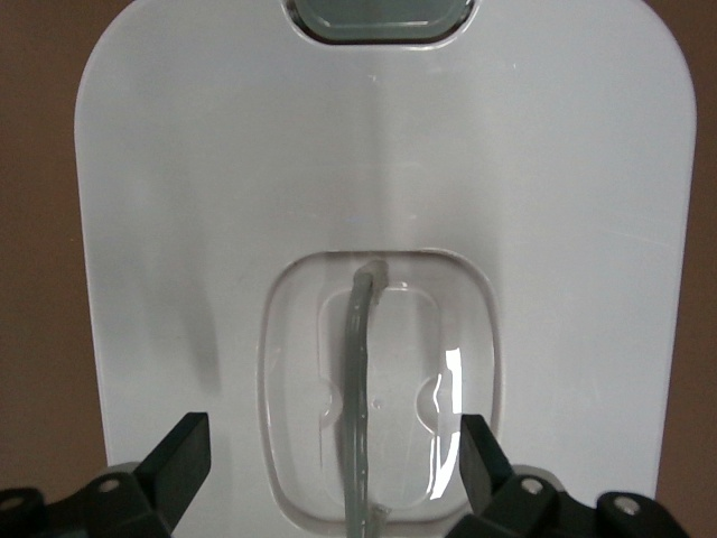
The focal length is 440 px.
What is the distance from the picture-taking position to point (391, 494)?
18.6 cm

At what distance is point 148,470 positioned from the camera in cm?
11.6

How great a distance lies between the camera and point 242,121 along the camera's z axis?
0.522 ft

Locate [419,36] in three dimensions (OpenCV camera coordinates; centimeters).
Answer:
(2.0, -8.3, 15.1)

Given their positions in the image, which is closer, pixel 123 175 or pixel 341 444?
pixel 123 175

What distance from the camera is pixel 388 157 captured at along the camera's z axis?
160 mm

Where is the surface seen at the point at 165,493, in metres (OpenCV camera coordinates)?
(-0.054, 0.061, 0.118)

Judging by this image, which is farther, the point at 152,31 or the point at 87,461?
the point at 87,461

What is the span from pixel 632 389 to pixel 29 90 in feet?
0.86

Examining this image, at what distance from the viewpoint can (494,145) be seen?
0.520 feet

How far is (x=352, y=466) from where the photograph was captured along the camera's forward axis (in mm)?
183

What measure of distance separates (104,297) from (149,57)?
0.09m

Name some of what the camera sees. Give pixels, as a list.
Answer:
- clear handle (359, 381)

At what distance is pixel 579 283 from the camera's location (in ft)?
0.55

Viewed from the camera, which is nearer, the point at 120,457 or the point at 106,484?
the point at 106,484

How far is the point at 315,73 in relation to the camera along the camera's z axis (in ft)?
0.51

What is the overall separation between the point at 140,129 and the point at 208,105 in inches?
1.08

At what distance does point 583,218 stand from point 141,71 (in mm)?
171
